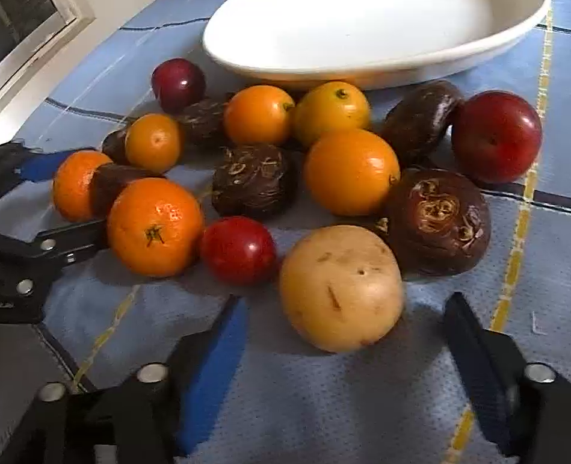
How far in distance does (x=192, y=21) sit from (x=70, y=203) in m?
0.31

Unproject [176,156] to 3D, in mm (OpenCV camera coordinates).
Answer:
(-65, -43, 208)

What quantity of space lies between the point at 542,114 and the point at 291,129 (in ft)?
0.43

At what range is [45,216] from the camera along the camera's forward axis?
25.8 centimetres

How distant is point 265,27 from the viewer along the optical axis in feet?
0.91

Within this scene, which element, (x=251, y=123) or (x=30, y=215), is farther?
(x=30, y=215)

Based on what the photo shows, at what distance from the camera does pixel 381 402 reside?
4.34 inches

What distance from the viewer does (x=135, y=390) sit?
0.07 metres

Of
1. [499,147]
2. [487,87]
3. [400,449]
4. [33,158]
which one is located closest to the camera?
[400,449]

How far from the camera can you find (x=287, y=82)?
7.00 inches

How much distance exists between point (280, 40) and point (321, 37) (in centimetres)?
3.6

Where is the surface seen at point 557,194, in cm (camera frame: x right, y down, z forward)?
(11.4, -1.5, 12.5)

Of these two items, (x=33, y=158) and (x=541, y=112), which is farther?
(x=33, y=158)

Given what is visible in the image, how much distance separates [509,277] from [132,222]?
150 mm

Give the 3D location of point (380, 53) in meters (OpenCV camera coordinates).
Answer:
(0.057, -0.113, 0.209)

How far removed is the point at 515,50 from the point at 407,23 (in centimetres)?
8.1

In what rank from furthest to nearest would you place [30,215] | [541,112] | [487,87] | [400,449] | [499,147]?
[30,215]
[487,87]
[541,112]
[499,147]
[400,449]

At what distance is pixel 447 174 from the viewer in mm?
125

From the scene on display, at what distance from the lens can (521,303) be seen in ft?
0.36

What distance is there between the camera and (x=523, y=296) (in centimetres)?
11.1

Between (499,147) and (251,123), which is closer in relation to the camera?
(499,147)

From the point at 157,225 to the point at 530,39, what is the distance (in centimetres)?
25.3

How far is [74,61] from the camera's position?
1103 mm
